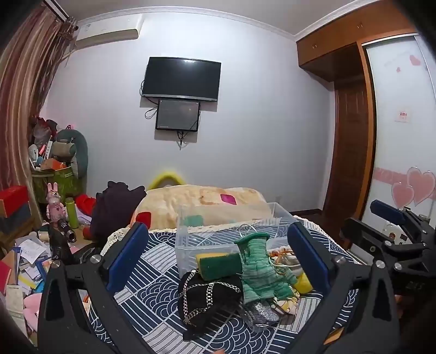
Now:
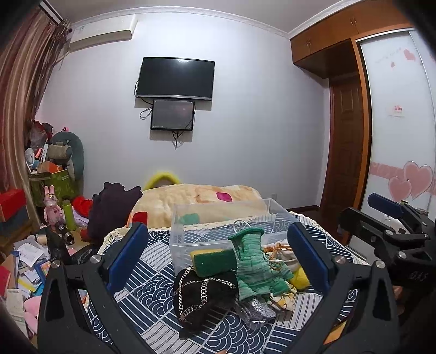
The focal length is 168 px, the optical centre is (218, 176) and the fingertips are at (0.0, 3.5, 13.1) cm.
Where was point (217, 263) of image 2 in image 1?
[223, 267]
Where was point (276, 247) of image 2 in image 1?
[281, 252]
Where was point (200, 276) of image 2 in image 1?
[205, 279]
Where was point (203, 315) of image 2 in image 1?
[207, 318]
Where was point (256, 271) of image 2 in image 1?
[261, 276]
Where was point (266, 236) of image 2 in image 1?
[271, 240]
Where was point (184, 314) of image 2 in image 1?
[189, 316]
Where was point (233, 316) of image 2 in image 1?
[237, 319]
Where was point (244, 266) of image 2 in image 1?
[249, 271]
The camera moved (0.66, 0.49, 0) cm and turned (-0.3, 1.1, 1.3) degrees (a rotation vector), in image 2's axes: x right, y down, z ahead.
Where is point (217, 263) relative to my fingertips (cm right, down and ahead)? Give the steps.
In image 1: (223, 267)
Lens distortion: too large to triangulate
Estimated depth: about 22.0 cm
Right of the camera: about -0.1 cm
Down from the camera: about 12.7 cm
From the fingertips = (right, down, depth) - fingertips = (-0.1, 12.7, 22.0) - (0.0, 3.5, 13.1) = (-0.1, 9.2, 8.9) cm
Between the fingers? no
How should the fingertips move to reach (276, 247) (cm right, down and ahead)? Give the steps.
In image 1: (281, 252)
Lens distortion: too large to triangulate
Estimated depth: about 22.4 cm
Right of the camera: about 8.6 cm
Down from the camera: about 10.7 cm
From the fingertips = (right, down, depth) - fingertips = (8.6, 10.7, 22.4) - (0.0, 3.5, 13.1) = (8.6, 7.2, 9.3) cm
Between the fingers? no
